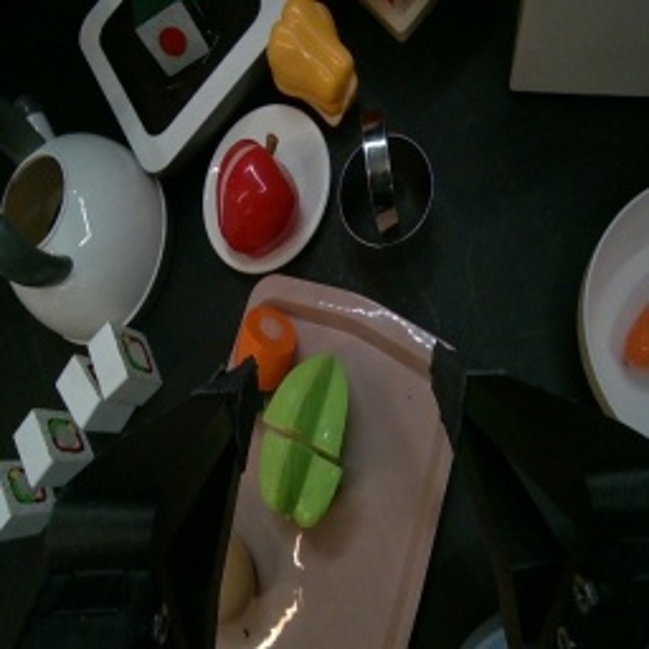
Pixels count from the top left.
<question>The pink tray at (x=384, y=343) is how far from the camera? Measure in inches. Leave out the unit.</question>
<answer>10.2</answer>
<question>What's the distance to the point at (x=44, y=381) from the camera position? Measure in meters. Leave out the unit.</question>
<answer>0.344</answer>
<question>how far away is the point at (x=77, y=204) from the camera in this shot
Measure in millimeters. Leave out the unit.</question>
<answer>274</answer>
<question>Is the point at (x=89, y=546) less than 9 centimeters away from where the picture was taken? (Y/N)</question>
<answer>Y</answer>
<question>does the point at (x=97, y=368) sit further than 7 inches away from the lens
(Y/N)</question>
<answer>Y</answer>
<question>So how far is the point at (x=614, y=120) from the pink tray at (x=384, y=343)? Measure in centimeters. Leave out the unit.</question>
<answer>18.4</answer>
